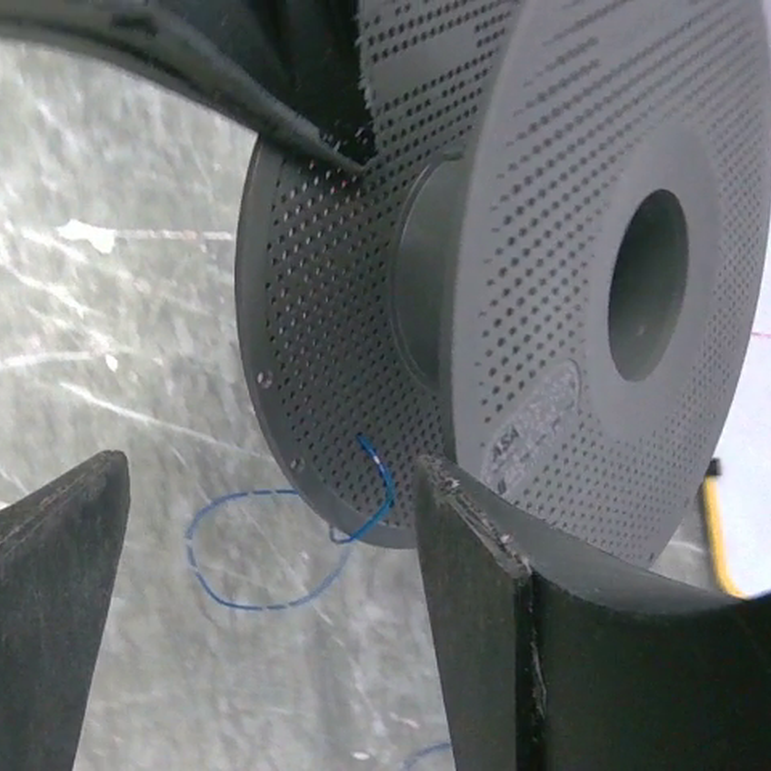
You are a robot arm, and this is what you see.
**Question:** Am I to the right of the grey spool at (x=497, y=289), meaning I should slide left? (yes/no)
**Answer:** No

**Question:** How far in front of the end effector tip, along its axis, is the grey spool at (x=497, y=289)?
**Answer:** Roughly 0.028 metres

